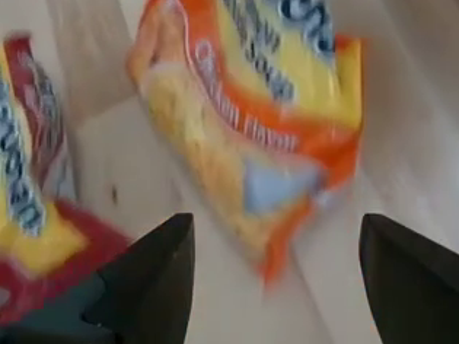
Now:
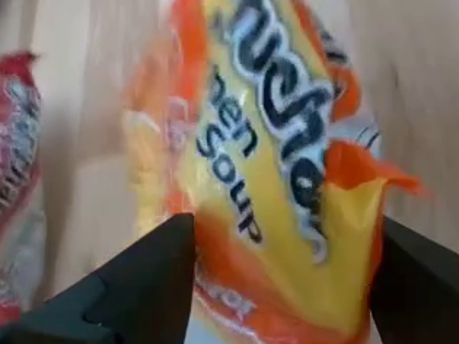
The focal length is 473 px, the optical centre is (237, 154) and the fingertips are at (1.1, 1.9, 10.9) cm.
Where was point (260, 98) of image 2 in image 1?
[280, 13]
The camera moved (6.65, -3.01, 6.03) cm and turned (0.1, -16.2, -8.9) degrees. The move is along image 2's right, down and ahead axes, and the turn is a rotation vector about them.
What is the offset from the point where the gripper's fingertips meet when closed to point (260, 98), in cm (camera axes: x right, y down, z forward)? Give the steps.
In image 1: (280, 13)
Lens distortion: small
Corrected for the turn = (280, 13) rotated by (-0.1, 16.2, 8.9) degrees = (445, 23)
Shift in x = 445 - 260 = 185 px
Pixels from centre = 445 - 237 = 208 px
Depth = (focal length × move right - pixels from centre × move ahead) / shift = (473 × 6.65 - 208 × 6.03) / 185 = (3145.45 - 1254.24) / 185 = 1891.21 / 185 = 10.2 cm
Right of the camera = (x - centre x) × depth / focal length = (260 - 237) × 10.2 / 473 = 0.5 cm
Down from the camera = (y - centre y) × depth / focal length = (98 - 154) × 10.2 / 473 = -1.2 cm
Offset = (right, down, depth) - fingertips = (0.5, -1.2, 10.2) - (1.1, 1.9, 10.9) = (-0.6, -3.1, -0.7) cm
Between the fingers? no
